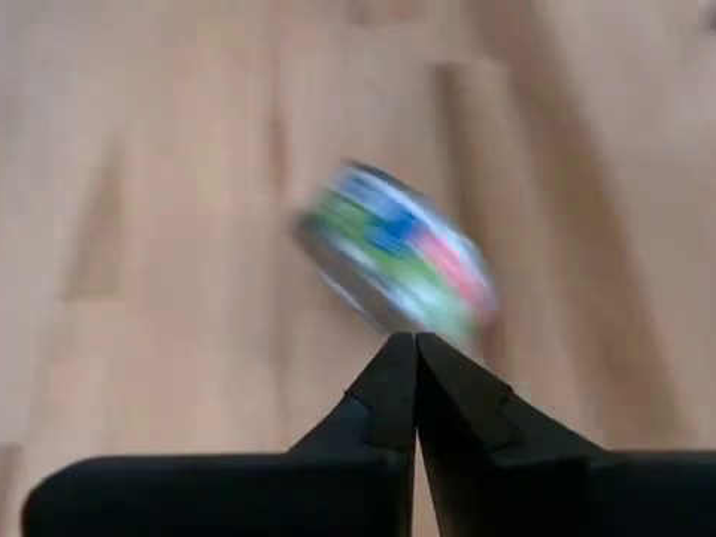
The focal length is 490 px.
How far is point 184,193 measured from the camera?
0.908 feet

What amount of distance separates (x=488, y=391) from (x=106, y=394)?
0.22 m

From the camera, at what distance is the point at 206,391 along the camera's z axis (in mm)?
233

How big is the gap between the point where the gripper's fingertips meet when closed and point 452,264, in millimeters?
72

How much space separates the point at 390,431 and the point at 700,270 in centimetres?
23.8

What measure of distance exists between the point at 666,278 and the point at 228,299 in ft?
0.72

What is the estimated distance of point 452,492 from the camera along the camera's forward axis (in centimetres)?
7.3

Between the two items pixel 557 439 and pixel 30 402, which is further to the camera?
pixel 30 402

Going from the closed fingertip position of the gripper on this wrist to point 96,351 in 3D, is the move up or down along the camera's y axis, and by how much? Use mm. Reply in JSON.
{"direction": "down", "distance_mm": 23}

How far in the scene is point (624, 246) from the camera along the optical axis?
0.789 feet

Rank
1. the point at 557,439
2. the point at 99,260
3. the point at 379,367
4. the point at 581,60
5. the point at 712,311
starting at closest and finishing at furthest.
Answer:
1. the point at 557,439
2. the point at 379,367
3. the point at 712,311
4. the point at 99,260
5. the point at 581,60

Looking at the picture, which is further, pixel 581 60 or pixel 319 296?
pixel 581 60

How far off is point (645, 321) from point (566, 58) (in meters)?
0.17

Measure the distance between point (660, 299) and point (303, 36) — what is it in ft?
0.86

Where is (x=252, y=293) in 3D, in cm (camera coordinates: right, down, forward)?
(-5.4, 1.3, 25.0)

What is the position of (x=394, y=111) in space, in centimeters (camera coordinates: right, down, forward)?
(2.2, -9.3, 28.6)

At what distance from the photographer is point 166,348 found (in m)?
0.24

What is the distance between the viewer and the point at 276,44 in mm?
314

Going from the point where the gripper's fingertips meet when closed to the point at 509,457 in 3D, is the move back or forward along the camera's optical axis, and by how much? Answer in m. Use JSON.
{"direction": "back", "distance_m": 0.053}

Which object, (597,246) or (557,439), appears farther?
(597,246)

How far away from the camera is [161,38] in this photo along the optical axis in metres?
0.33

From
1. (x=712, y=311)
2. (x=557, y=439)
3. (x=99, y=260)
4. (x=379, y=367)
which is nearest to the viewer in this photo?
(x=557, y=439)

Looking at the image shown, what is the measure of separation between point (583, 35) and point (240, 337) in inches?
10.76

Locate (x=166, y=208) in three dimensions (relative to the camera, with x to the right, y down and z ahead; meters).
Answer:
(-0.107, -0.034, 0.274)

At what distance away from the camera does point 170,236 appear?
26.7 cm

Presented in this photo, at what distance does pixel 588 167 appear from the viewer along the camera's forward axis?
25.9 centimetres

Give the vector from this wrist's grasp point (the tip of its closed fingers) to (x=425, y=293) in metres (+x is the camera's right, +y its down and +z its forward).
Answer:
(0.010, -0.010, 0.063)
